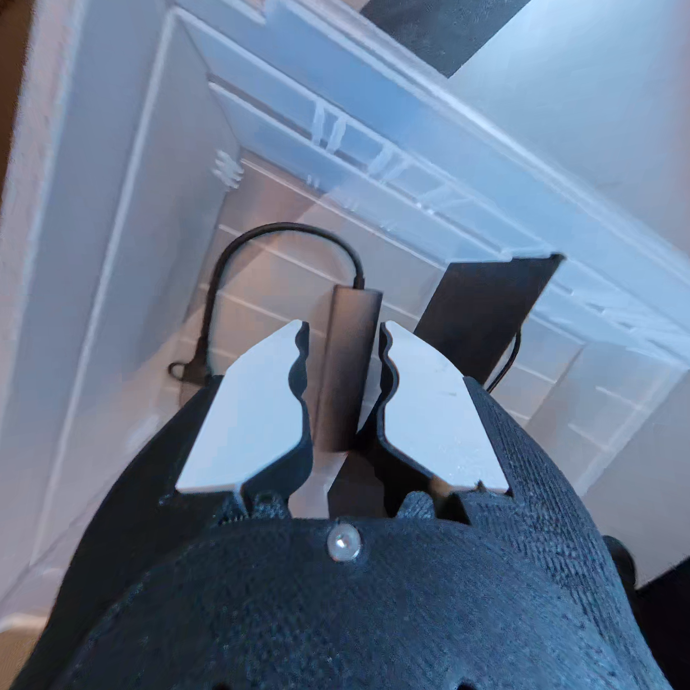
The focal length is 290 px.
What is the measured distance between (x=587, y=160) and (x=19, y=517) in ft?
1.04

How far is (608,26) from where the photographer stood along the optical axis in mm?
153

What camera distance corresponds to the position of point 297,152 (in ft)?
0.40

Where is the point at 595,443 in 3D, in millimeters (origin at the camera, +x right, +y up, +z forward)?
(166, -65, 192)

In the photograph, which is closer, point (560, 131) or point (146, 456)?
point (146, 456)

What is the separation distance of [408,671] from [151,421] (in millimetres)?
197

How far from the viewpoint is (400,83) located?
65mm

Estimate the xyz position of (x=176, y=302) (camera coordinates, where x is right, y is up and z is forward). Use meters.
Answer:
(-0.091, 0.023, 0.156)

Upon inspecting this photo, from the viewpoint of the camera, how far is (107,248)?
87 millimetres

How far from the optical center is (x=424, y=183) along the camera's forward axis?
0.335ft

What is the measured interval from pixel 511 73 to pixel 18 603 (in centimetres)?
32.4

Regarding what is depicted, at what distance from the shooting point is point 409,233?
15.9 centimetres

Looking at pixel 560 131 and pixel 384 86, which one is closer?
pixel 384 86

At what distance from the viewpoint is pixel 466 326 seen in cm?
13.8

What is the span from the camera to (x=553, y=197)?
8.0 centimetres

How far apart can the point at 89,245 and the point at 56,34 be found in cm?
4.3

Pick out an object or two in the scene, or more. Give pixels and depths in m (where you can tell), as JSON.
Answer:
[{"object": "black USB hub", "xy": [348, 358], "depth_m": 0.172}, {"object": "clear plastic bin", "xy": [373, 149]}]

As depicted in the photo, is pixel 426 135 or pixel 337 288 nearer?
pixel 426 135
